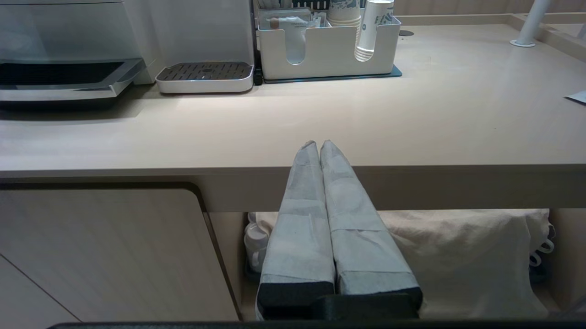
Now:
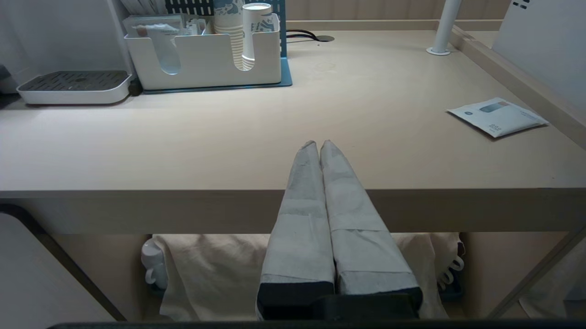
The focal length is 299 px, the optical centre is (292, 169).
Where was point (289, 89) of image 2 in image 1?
[398, 79]
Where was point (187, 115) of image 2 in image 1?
[320, 102]
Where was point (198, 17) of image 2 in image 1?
[317, 10]
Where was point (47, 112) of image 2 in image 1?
[185, 100]
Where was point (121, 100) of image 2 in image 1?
[249, 89]
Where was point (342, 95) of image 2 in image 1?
[455, 84]
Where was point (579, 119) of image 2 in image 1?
out of view
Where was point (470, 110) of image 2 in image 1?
out of view
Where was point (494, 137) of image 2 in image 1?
out of view
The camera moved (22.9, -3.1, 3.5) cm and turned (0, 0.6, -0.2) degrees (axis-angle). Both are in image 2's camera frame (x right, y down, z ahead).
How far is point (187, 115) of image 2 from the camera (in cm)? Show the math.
In image 1: (320, 102)
Lens distortion: small
With the camera's turn undone = (320, 102) rotated by (0, -0.6, 0.2) degrees = (317, 102)
Parallax in x = 317 - 187 = 130 px
Pixels from centre = 317 - 292 = 25 px
Depth = (focal length · move right - pixels from centre · move ahead) / parallax = (299 · 22.9 - 25 · 3.5) / 130 = (6847.1 - 87.5) / 130 = 6759.6 / 130 = 52.0 cm
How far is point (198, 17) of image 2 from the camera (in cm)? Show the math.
In image 1: (317, 10)
Lens distortion: small
With the camera's turn undone = (317, 10) rotated by (0, -0.6, 0.2) degrees = (314, 10)
Parallax in x = 314 - 198 = 116 px
Pixels from centre = 314 - 292 = 22 px
Depth = (focal length · move right - pixels from centre · move ahead) / parallax = (299 · 22.9 - 22 · 3.5) / 116 = (6847.1 - 77) / 116 = 6770.1 / 116 = 58.4 cm
